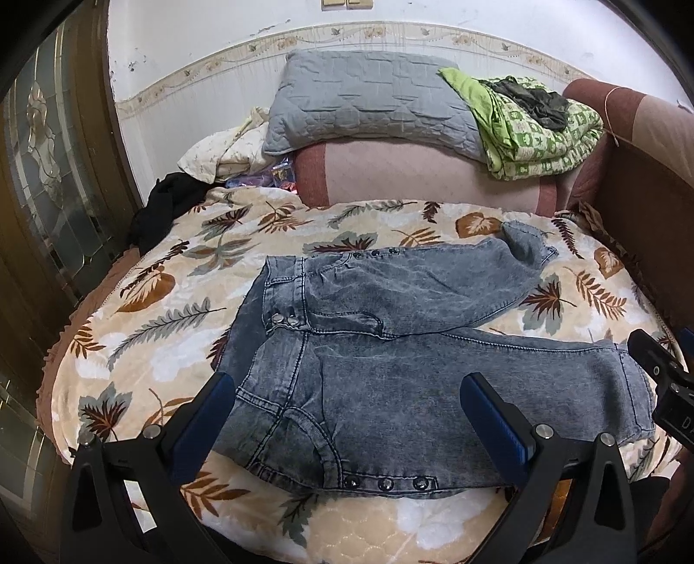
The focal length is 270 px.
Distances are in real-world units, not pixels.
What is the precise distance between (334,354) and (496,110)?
26.16 inches

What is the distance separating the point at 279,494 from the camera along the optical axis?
20.1cm

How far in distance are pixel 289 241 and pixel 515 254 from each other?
467mm

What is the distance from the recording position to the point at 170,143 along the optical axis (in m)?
0.82

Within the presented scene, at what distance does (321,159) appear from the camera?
642 millimetres

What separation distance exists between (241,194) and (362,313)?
544mm

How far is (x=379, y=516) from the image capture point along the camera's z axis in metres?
0.18

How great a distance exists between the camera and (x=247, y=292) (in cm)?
41.4

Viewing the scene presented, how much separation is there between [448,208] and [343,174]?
0.946 feet

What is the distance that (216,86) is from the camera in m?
0.68

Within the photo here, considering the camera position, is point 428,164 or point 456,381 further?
point 428,164

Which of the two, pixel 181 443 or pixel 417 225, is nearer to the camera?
pixel 181 443

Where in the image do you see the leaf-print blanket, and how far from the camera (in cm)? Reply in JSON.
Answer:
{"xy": [143, 330], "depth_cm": 36.4}

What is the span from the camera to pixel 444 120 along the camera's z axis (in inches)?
20.43

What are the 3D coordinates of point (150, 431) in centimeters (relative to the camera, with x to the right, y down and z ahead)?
(-6.5, 4.4, 6.2)

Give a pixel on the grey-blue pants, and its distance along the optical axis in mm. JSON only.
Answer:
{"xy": [391, 356], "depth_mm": 300}

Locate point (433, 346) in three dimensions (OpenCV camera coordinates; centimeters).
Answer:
(10.8, 5.9, 31.1)

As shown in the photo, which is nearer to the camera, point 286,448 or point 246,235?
point 286,448

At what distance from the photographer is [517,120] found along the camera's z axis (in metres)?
0.43
